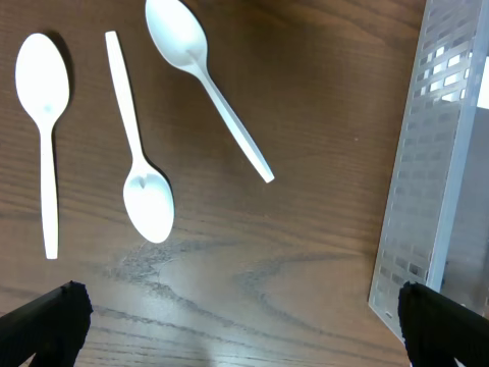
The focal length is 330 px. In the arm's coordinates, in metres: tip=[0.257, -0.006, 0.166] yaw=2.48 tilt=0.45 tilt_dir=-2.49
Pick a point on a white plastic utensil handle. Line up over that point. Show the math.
White plastic utensil handle: at (49, 185)
Going straight down, the gripper lands at: (213, 220)
Offset right in the picture ≈ -0.127 m
Offset up in the picture ≈ 0.028 m
Picture right, in the arm's axes = (cos(yaw), sin(yaw)) = (cos(2.48), sin(2.48)) = (-0.789, 0.614)
Picture up, in the arm's axes = (-sin(yaw), cos(yaw)) = (-0.614, -0.789)
Move = offset right × picture right + offset up × picture up = -0.127 × (-0.789, 0.614) + 0.028 × (-0.614, -0.789) = (0.083, -0.100) m
Target = tip + move = (0.257, -0.006) + (0.083, -0.100) = (0.340, -0.106) m
Length of the move = √(0.083² + (-0.100)²) = 0.130 m
Already lined up (within 0.02 m)? 0.130 ≥ 0.02, so no
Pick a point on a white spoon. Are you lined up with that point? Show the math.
White spoon: at (173, 25)
Going straight down, the gripper lands at: (213, 220)
Offset right in the picture ≈ -0.032 m
Offset up in the picture ≈ 0.152 m
Picture right, in the arm's axes = (cos(yaw), sin(yaw)) = (cos(2.48), sin(2.48)) = (-0.789, 0.614)
Picture up, in the arm's axes = (-sin(yaw), cos(yaw)) = (-0.614, -0.789)
Move = offset right × picture right + offset up × picture up = -0.032 × (-0.789, 0.614) + 0.152 × (-0.614, -0.789) = (-0.068, -0.140) m
Target = tip + move = (0.257, -0.006) + (-0.068, -0.140) = (0.189, -0.146) m
Length of the move = √((-0.068)² + (-0.140)²) = 0.156 m
Lined up (within 0.02 m)? 0.156 ≥ 0.02, so no
